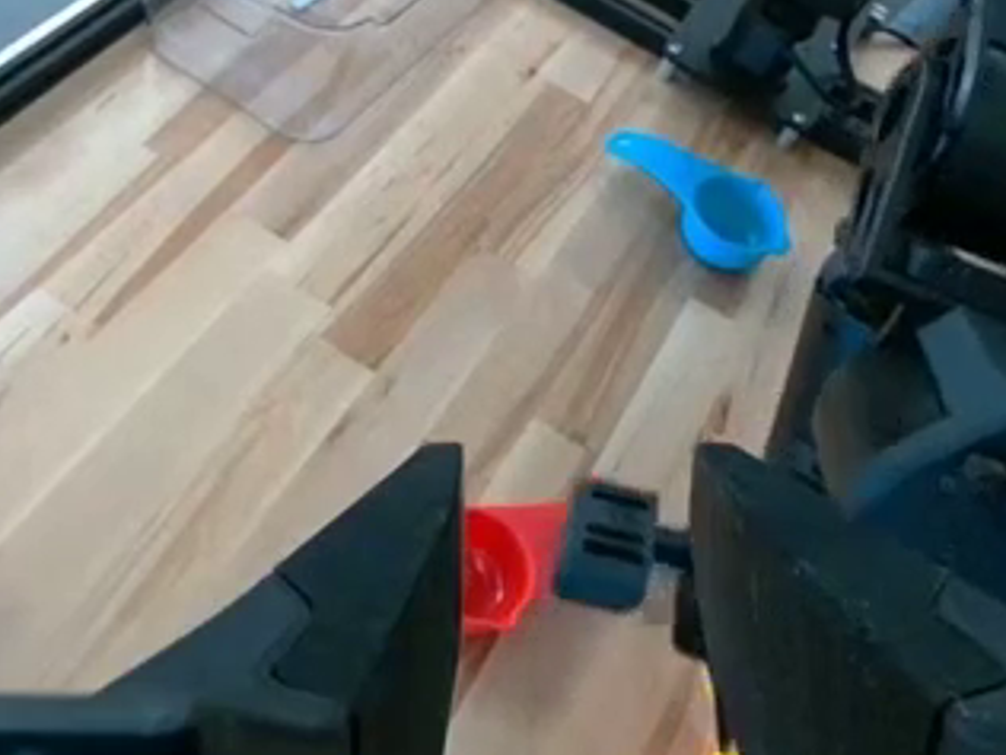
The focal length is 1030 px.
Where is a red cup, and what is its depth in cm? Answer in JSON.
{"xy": [507, 530], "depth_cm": 52.0}
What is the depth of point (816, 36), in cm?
77.9
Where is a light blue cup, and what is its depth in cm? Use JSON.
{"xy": [733, 221], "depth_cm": 68.9}
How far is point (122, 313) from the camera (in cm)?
56.6
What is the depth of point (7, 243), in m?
0.573
